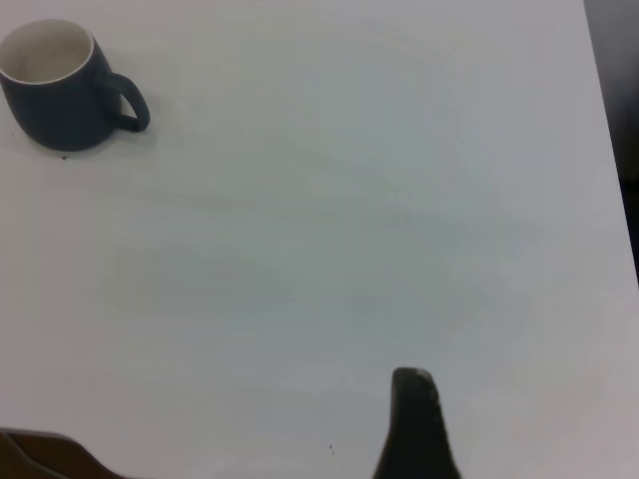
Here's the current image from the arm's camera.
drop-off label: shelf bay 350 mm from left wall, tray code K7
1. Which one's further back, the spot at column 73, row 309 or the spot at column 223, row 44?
The spot at column 223, row 44.
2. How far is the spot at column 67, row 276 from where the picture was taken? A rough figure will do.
~50 cm.
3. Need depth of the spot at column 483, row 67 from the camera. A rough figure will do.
~62 cm.
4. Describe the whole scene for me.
A pale, mostly empty table fills most of the view, with a dark mug near the top left corner. A dark finger-like part pokes in at the bottom, and a dark curved object with a brownish edge shows in the bottom left corner. Past the table's right edge it is dark.
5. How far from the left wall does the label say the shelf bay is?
The label says the shelf bay is 350 mm from the left wall.
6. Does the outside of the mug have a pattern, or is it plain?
The outside of the mug is a plain dark colour with no visible pattern.
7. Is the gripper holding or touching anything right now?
No, the gripper doesn't appear to be holding anything.
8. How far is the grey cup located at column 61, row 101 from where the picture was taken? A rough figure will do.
~50 cm.
